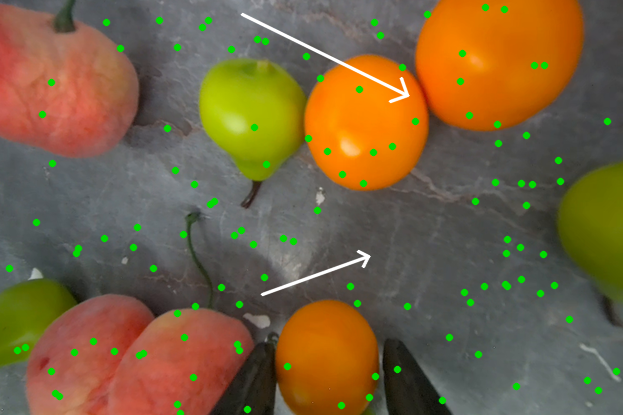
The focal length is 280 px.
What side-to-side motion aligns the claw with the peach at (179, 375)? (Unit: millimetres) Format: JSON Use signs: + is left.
{"left_mm": 41}
